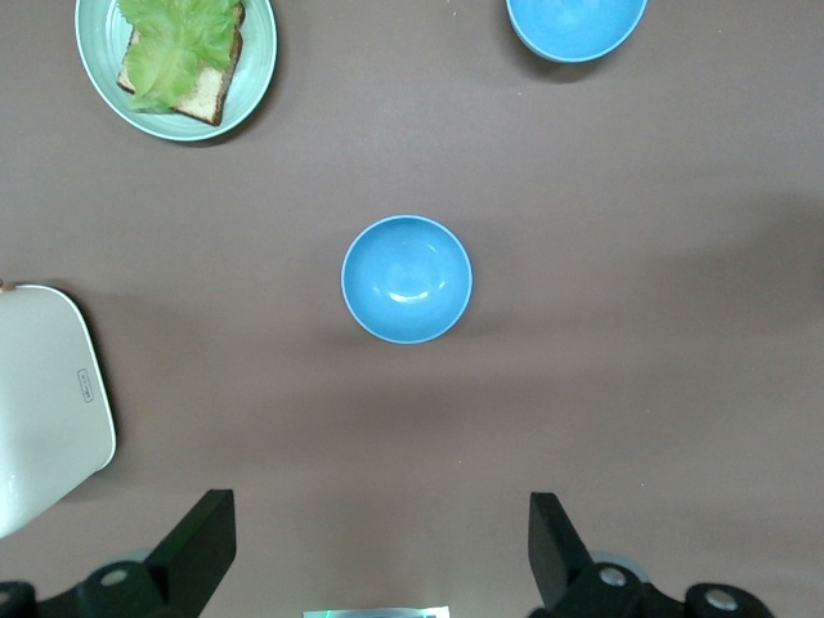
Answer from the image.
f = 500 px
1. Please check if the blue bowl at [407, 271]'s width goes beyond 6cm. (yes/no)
yes
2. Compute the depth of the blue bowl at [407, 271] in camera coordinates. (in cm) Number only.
54.8
